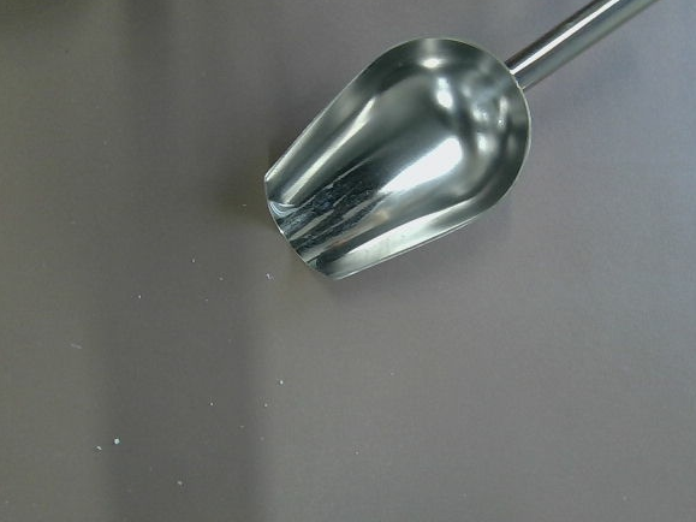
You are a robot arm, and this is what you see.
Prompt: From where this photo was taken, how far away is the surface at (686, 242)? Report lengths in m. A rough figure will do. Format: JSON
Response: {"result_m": 0.32}

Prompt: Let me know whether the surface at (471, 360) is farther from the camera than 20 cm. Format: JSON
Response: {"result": true}

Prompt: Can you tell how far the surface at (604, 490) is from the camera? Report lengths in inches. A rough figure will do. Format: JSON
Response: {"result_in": 13}

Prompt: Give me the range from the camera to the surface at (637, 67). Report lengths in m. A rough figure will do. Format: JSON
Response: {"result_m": 0.31}

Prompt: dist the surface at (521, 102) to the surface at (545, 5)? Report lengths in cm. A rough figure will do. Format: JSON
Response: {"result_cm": 9}

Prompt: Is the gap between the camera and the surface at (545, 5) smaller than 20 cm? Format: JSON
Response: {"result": false}

